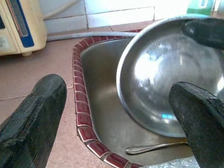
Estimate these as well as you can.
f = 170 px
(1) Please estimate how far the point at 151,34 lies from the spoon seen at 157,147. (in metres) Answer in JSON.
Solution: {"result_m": 0.215}
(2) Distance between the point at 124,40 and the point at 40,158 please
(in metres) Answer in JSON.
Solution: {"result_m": 0.359}
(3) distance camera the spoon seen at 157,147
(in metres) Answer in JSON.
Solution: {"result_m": 0.314}
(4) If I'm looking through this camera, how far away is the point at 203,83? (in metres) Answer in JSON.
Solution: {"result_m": 0.197}
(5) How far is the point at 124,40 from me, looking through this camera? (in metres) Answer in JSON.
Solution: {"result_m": 0.397}
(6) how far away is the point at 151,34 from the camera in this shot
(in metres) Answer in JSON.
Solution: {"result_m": 0.194}
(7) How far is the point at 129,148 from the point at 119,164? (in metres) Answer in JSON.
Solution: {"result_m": 0.187}
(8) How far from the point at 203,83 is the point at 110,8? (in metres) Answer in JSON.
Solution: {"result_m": 0.333}
